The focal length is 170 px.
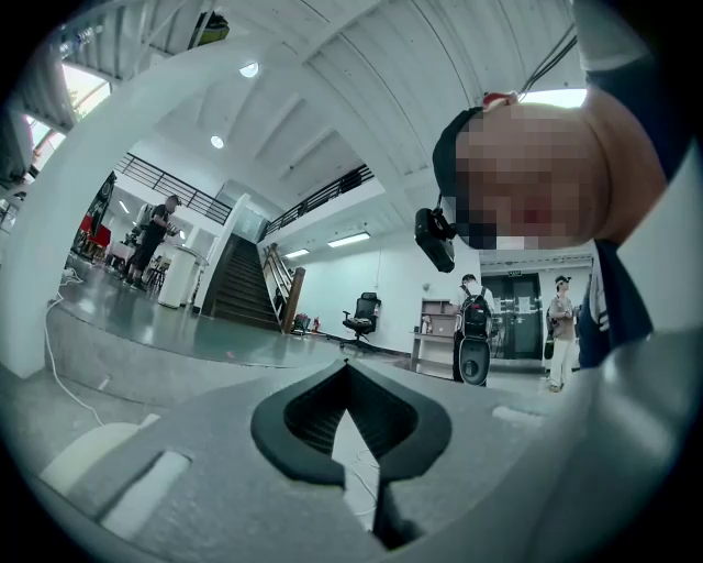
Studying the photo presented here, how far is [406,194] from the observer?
2405 mm

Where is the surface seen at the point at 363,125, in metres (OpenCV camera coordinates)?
(0.169, -1.886, 1.600)

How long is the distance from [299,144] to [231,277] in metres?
5.360

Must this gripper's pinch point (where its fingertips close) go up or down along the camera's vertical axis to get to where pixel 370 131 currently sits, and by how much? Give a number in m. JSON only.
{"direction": "up", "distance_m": 1.955}

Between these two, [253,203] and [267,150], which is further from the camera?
[253,203]

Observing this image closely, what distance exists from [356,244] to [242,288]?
9.797ft

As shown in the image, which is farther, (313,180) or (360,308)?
(313,180)

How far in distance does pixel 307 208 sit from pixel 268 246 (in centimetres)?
188.5

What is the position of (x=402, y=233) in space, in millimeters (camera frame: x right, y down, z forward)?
(1208, -1036, 3587)

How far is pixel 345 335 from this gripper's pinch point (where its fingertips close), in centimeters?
368.4

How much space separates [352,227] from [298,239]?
1.673 meters

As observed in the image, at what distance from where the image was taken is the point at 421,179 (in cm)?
208.6

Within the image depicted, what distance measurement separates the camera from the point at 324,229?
3900mm

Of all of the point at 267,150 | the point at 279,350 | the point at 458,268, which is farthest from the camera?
the point at 267,150

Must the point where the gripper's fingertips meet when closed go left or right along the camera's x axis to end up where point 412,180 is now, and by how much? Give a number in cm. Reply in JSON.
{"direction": "right", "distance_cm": 93.7}

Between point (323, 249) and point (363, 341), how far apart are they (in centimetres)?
322.7

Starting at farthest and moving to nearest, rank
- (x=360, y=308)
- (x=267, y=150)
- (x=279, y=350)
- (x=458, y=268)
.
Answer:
(x=267, y=150) → (x=360, y=308) → (x=458, y=268) → (x=279, y=350)

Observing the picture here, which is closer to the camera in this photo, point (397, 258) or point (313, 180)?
point (397, 258)

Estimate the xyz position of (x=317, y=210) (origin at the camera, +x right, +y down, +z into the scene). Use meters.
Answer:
(-0.726, -1.597, 3.649)

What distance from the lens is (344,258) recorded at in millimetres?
4516

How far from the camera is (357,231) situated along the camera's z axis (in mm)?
4050

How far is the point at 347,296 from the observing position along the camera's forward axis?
3972 millimetres

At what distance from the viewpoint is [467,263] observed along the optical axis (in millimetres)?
2551

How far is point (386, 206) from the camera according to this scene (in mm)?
3033

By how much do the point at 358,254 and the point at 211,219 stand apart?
225.72 inches

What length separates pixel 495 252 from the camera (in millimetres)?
3250

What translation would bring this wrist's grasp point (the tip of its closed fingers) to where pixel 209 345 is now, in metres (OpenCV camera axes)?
(-0.916, 0.379, 0.732)
